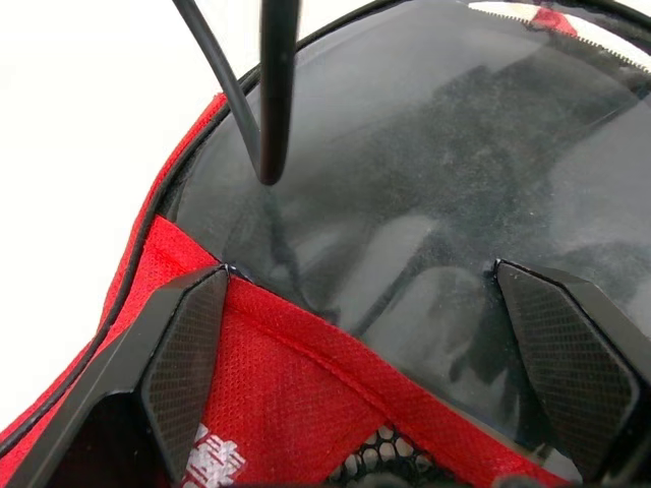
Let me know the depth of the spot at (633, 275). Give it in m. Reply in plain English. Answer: 0.098 meters or so.
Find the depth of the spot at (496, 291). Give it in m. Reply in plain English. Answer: Roughly 0.099 meters from the viewpoint.
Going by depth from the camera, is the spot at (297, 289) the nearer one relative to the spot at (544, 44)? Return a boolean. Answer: True
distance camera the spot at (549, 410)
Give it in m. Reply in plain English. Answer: Looks like 0.077 meters.
